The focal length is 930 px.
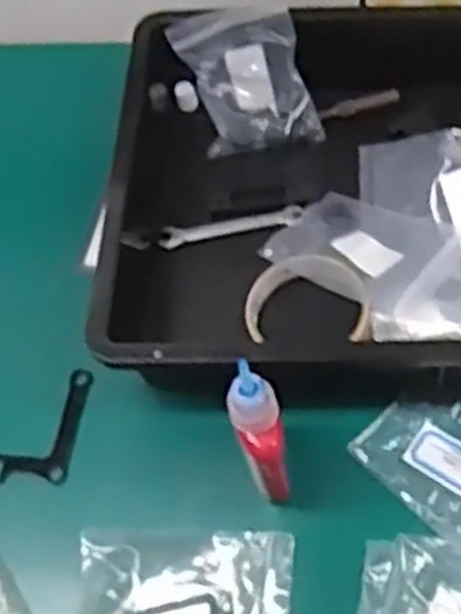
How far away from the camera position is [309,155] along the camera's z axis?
72.9 centimetres

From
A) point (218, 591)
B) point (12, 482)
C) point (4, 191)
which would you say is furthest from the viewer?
point (4, 191)

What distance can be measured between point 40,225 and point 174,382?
0.731ft

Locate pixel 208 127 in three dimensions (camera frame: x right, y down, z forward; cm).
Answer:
(-1.6, -14.0, 72.6)

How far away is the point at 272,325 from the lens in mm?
650

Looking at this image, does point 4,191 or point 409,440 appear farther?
point 4,191

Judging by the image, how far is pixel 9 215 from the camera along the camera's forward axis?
2.626 ft

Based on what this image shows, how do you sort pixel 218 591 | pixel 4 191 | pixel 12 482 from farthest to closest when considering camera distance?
pixel 4 191 → pixel 12 482 → pixel 218 591

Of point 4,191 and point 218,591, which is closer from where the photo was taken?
point 218,591

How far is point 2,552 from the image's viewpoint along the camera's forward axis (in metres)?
0.615

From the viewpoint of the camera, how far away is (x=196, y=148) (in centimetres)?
72.5

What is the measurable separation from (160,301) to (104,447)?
4.33 inches

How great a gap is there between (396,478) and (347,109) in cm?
29.3

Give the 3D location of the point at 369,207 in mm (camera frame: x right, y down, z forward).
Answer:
(102, -73, 676)

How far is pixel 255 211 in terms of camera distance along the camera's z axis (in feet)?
2.283

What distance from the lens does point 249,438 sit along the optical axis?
0.529m

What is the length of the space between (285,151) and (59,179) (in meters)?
0.204

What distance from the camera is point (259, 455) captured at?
53.4 cm

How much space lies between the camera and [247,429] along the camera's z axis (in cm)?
52.5

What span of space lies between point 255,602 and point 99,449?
15.1 cm

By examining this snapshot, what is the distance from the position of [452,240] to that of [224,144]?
0.656 feet

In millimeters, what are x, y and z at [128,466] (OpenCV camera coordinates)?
(-68, 108, 647)

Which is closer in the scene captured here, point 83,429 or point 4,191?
point 83,429
